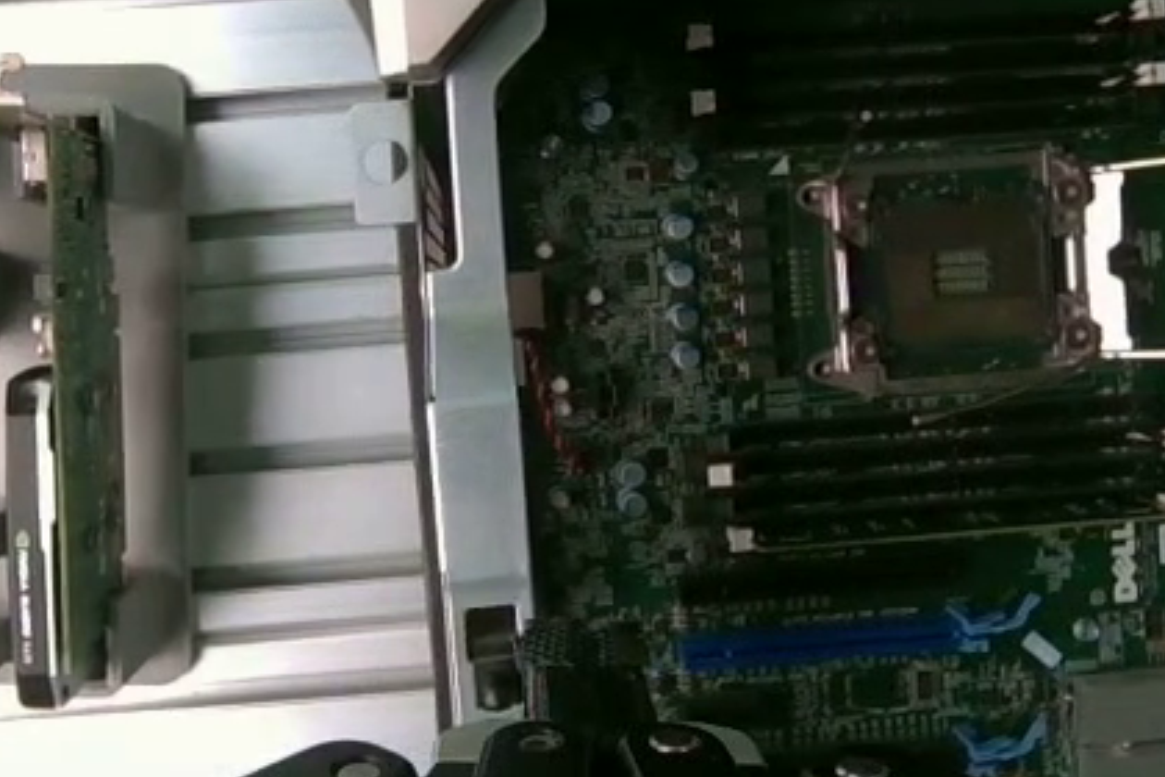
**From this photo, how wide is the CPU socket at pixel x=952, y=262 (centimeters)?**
around 8.5 cm

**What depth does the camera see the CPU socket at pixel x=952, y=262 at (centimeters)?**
around 35.2 cm

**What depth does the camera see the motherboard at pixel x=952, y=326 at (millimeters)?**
around 352 mm

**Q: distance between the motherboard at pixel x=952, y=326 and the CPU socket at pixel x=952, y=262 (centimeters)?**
around 2.1 cm

